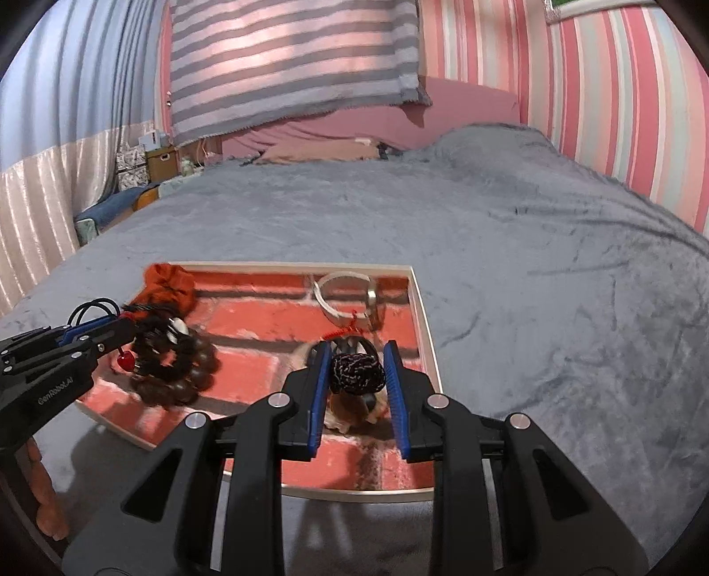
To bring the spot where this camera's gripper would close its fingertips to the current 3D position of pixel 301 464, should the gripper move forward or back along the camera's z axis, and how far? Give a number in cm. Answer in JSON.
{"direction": "forward", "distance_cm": 2.3}

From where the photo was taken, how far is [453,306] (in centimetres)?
29.8

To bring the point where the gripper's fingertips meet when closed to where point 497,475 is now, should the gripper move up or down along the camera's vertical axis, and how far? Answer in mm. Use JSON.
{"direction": "down", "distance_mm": 19}

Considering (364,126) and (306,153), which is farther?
(364,126)

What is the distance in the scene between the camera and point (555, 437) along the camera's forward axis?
0.463 feet

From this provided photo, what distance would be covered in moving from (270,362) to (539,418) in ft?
0.771

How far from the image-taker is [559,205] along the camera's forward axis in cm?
43.1

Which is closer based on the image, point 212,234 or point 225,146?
point 212,234

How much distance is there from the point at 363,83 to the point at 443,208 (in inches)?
48.59

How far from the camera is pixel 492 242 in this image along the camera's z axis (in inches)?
17.29

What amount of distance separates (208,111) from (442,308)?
75.25 inches

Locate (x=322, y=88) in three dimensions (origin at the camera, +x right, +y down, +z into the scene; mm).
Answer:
(-191, -1151, 1333)

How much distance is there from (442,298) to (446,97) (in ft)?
5.304

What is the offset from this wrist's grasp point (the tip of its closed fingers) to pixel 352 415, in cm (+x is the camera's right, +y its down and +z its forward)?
(-0.3, 5.0, 3.3)

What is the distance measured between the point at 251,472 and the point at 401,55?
68.96 inches

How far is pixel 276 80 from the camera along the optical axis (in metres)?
1.298

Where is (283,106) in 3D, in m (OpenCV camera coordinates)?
(-0.434, -1.071, 1.387)

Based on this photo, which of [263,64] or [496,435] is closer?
[496,435]

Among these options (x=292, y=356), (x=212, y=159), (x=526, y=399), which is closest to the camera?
(x=526, y=399)

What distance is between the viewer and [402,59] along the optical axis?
1159 mm

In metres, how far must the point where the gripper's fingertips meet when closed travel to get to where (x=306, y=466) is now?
0.095

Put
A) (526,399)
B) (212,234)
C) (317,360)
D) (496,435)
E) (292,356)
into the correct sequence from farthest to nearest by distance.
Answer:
(212,234)
(292,356)
(526,399)
(317,360)
(496,435)

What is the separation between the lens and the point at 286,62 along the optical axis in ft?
4.040

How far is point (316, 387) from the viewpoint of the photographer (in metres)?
0.085

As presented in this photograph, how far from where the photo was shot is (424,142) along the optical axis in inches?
57.87

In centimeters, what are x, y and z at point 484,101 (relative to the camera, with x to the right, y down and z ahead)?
(82.7, -115.0, 132.5)

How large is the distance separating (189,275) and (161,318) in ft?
0.293
